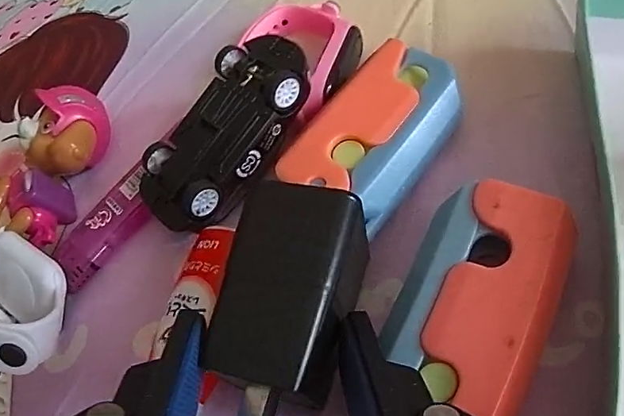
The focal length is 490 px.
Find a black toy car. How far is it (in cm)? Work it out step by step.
Pixel: (233, 132)
Edges: (161, 221), (293, 43)
Size in pixels = sqrt((293 - 161)**2 + (221 - 43)**2) = 222 px
Physical size ~ 7.4 cm
Distance from the camera = focal length * physical size / size in pixels = 490 * 7.4 / 222 = 16.3 cm
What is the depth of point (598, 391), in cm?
9.9
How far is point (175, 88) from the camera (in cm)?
21.6
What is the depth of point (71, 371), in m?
0.154
